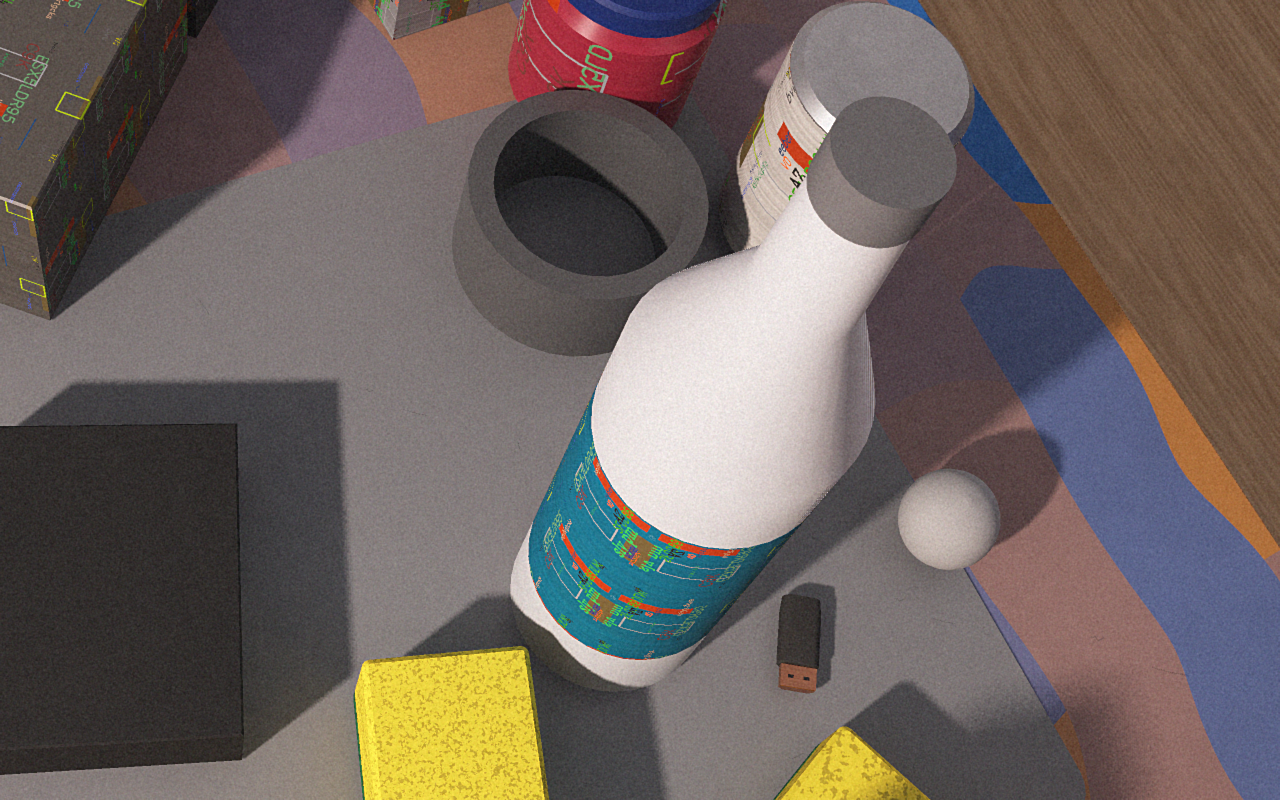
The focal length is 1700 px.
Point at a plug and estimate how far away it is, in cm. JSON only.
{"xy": [798, 643], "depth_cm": 64.3}
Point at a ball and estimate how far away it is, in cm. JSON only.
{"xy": [949, 519], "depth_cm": 64.8}
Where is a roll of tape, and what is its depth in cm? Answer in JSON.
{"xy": [598, 156], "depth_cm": 70.5}
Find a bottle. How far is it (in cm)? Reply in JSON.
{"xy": [725, 414], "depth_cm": 44.6}
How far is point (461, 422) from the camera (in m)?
0.66
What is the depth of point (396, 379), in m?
0.66
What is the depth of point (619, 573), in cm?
53.0
